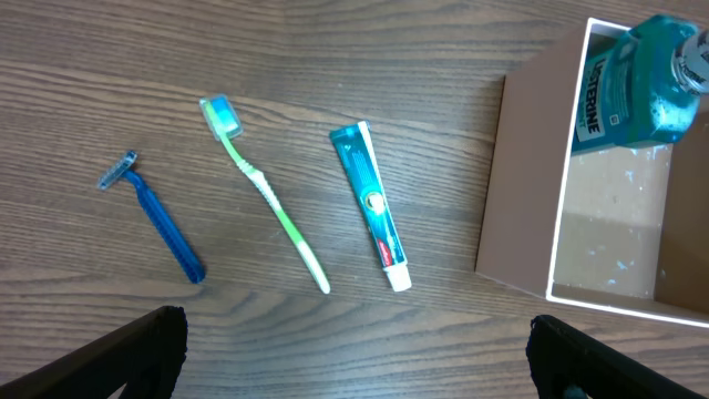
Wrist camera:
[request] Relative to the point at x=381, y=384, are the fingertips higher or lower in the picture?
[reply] higher
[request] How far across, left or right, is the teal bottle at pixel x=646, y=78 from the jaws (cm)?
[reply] 16.6 cm to the right
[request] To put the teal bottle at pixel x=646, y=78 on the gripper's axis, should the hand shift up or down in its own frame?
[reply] up
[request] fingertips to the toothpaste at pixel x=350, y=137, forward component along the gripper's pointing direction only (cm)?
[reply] 22.7 cm
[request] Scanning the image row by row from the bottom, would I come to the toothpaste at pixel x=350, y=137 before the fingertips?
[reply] no
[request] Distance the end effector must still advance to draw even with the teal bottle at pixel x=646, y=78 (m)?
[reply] 0.142 m
